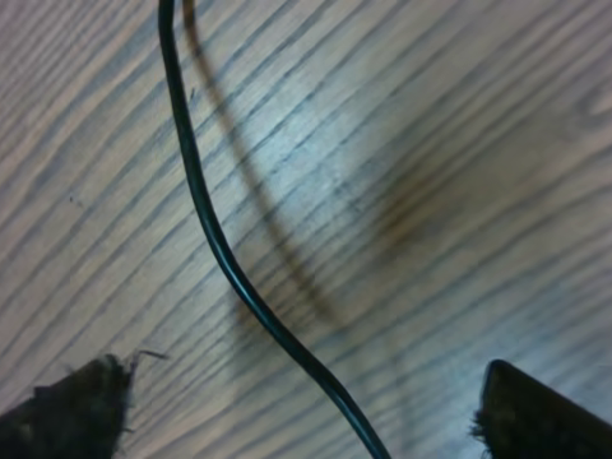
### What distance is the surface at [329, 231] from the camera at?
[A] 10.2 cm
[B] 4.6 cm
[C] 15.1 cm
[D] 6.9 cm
C

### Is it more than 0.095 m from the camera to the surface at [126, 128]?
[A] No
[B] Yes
B

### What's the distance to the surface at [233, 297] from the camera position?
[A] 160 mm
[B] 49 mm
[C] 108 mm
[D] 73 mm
A

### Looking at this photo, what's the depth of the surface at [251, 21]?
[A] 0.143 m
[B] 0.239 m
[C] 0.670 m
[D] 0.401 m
A

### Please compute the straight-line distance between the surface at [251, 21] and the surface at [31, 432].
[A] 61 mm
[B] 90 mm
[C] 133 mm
C

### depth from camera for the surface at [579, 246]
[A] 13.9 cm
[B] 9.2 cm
A

